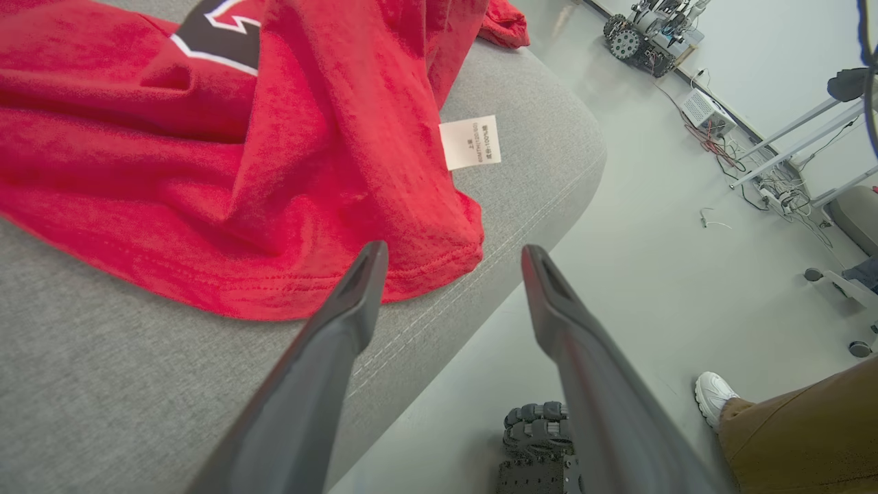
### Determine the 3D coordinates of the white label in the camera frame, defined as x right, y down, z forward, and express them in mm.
(19, -50, 181)

